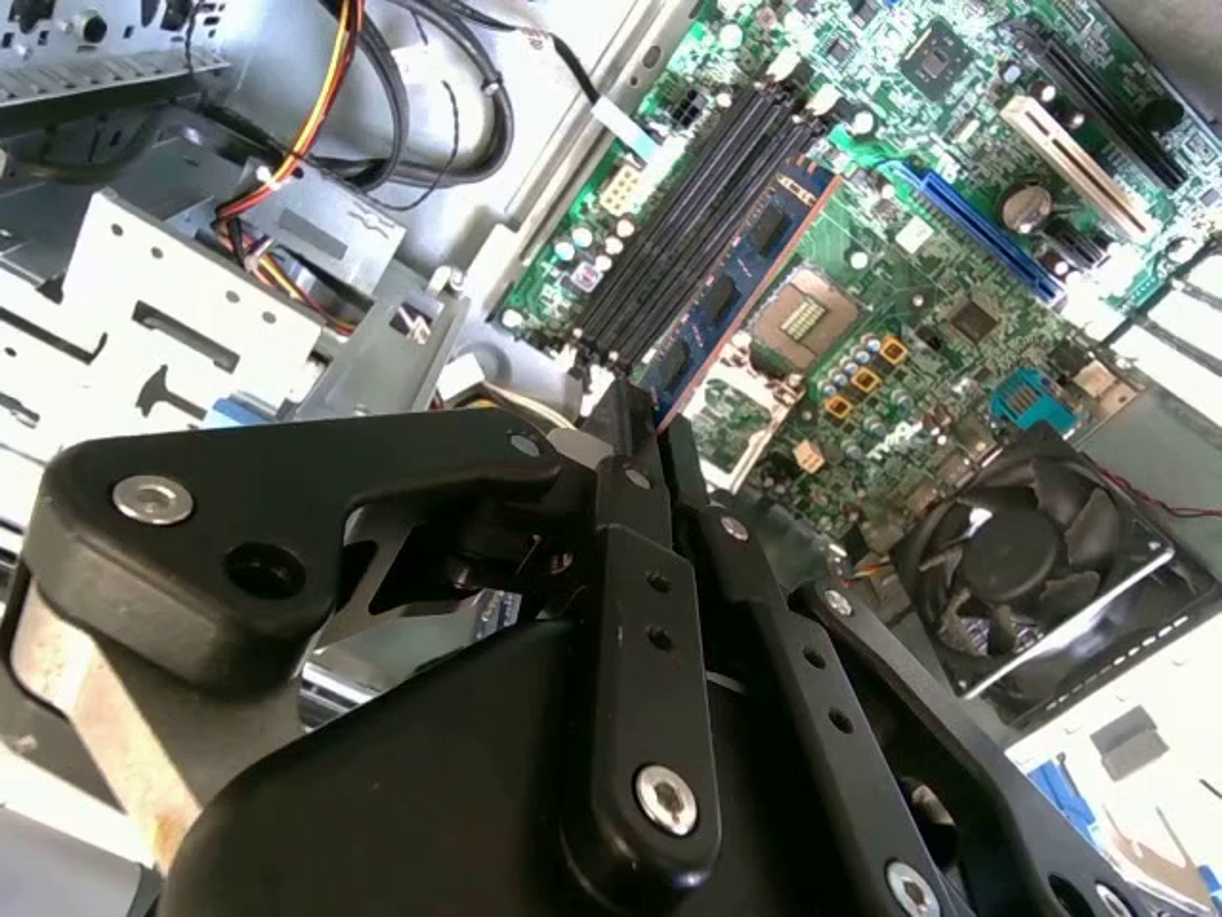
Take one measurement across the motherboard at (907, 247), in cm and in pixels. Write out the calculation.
True size ≈ 25.2 cm
Edge pixels: (659, 79), (1128, 398)
Size in the image = √((1128 - 659)² + (398 - 79)²) = 567 px
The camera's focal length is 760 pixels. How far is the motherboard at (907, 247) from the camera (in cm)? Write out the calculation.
Distance = focal length × true size / size in the image = 760 × 25.2 / 567 = 33.8 cm
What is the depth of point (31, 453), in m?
0.224
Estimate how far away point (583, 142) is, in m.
0.324
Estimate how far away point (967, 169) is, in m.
0.320
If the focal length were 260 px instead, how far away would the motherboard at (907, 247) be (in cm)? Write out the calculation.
Distance = focal length × true size / size in the image = 260 × 25.2 / 567 = 11.6 cm
